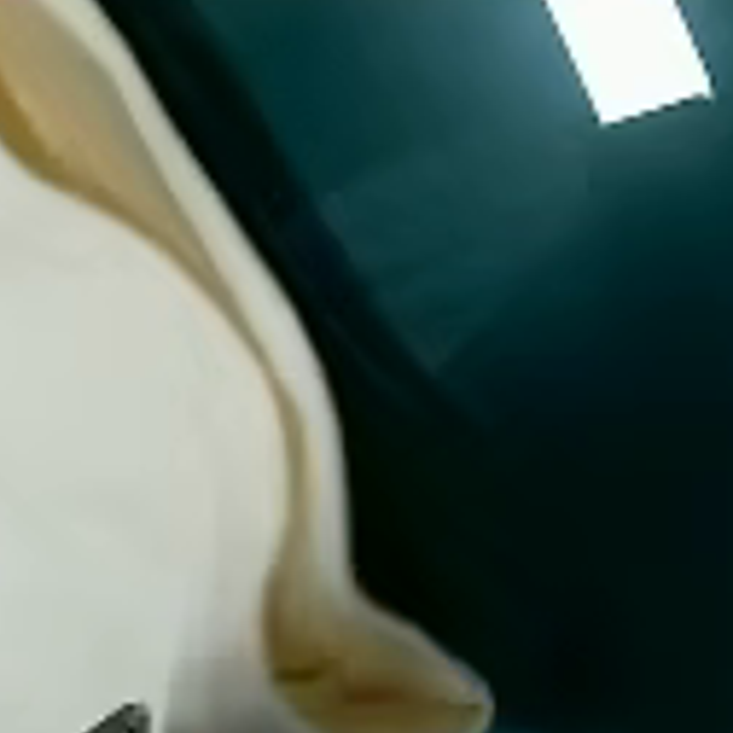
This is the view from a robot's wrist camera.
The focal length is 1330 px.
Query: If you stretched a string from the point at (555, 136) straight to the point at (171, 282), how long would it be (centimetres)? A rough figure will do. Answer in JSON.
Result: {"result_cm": 5}
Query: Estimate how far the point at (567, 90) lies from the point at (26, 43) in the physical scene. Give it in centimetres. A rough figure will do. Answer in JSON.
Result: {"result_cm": 6}
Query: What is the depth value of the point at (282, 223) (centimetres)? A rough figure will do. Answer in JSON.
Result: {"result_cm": 16}
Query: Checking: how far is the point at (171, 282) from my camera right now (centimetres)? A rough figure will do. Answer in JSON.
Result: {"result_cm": 16}
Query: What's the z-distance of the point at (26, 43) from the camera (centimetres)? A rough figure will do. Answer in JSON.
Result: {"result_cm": 15}
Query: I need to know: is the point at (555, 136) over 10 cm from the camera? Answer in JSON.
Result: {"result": true}
